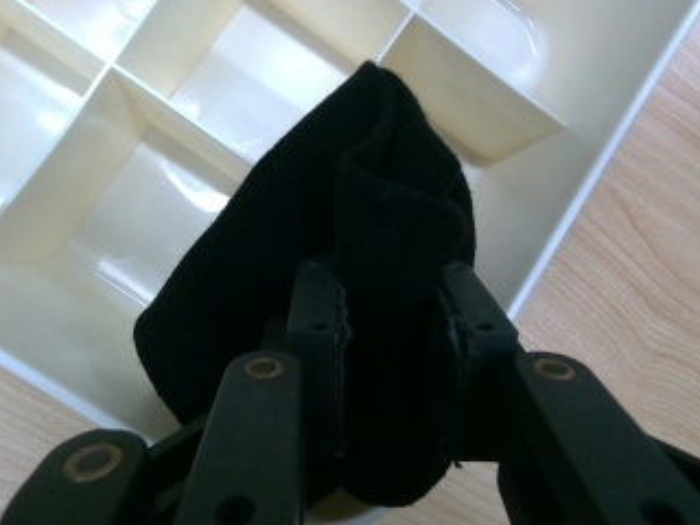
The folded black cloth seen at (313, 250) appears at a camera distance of 10.5 centimeters.
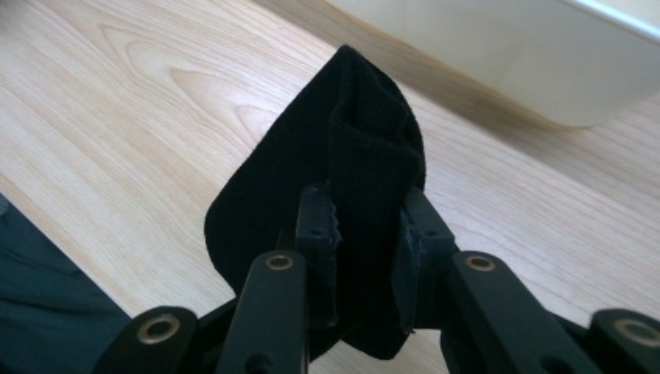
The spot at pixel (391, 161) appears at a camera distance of 8.4 centimeters.
